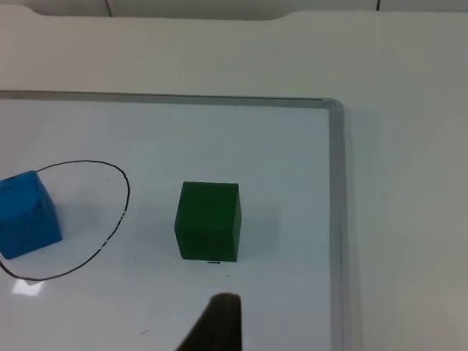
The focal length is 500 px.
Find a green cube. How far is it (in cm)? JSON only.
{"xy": [208, 224], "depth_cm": 39.7}
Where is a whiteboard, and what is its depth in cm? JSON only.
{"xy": [114, 316], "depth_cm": 40.3}
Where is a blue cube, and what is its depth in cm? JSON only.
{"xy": [30, 227], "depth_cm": 42.9}
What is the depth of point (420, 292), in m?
0.411
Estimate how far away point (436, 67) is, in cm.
61.2
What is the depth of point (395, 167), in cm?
50.4
